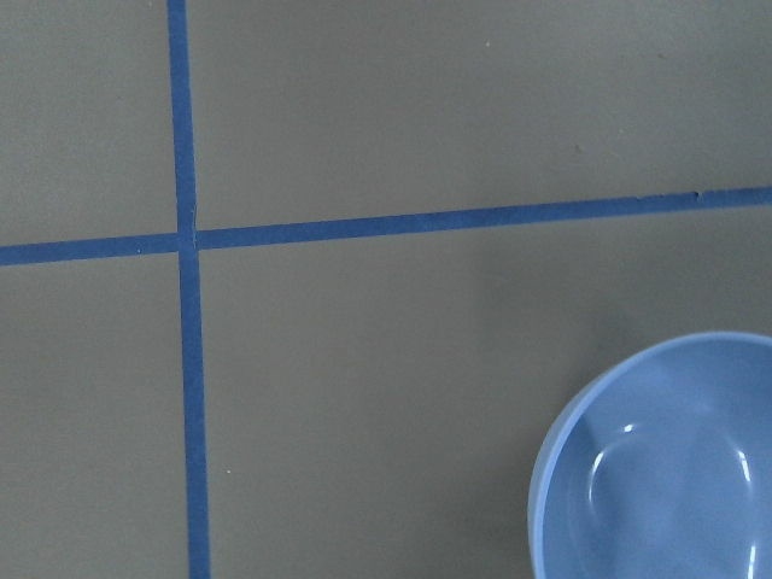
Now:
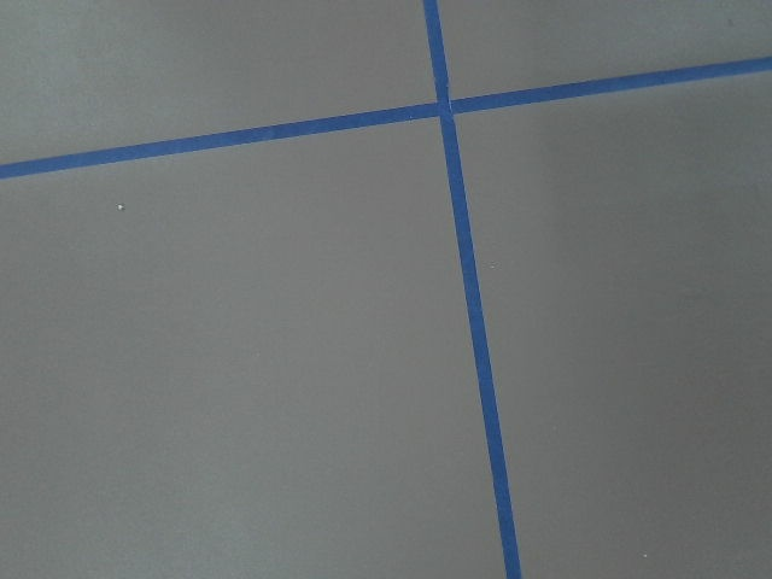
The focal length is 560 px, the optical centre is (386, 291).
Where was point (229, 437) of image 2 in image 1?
out of view
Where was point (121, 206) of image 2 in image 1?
out of view
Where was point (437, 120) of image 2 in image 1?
[175, 255]
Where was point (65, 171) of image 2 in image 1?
out of view
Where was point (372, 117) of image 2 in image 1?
[86, 247]
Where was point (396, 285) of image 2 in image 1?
[96, 487]
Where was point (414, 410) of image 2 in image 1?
out of view
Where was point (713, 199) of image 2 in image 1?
[545, 385]
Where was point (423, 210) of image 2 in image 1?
[146, 381]
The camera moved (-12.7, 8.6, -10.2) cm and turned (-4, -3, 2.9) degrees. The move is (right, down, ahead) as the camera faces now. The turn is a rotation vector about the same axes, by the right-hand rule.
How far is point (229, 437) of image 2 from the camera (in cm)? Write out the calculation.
Same point in image 1: out of view, so can't triangulate
Estimated depth ≈ 38.1 cm
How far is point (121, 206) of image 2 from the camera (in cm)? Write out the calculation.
Same point in image 1: out of view, so can't triangulate
Estimated depth ≈ 38.9 cm
